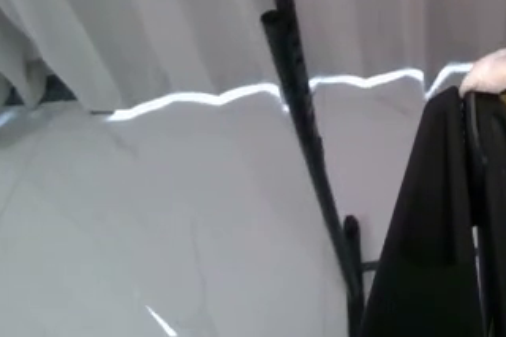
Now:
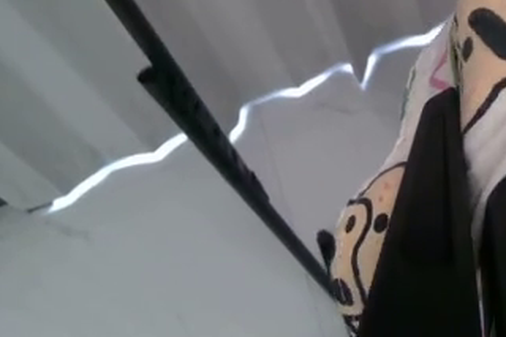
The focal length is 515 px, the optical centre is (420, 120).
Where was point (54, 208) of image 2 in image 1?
[114, 117]
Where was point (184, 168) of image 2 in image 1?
[240, 117]
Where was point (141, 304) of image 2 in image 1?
[164, 230]
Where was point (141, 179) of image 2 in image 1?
[198, 115]
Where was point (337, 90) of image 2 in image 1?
[402, 92]
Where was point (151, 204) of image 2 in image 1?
[200, 142]
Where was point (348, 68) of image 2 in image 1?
[419, 75]
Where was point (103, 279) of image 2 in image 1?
[137, 195]
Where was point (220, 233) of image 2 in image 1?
[255, 188]
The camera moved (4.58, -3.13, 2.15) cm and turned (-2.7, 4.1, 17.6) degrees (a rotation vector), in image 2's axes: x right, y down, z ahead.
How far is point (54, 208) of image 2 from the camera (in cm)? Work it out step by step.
Same point in image 1: (114, 117)
Lens distortion: too large to triangulate
Depth by eye: about 135.9 cm
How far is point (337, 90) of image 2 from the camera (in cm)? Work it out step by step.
Same point in image 1: (402, 92)
Lens distortion: small
Corrected for the turn = (402, 92) rotated by (2.7, -4.1, -17.6) degrees = (354, 80)
Shift in x = 354 - 337 = 17 px
Pixels from centre = 354 - 420 = -66 px
Depth = (focal length * move right - pixels from centre * move ahead) / shift = (515 * 4.58 - (-66) * 2.15) / 17 = (2358.7 - (-141.9)) / 17 = 2500.6 / 17 = 147.1 cm
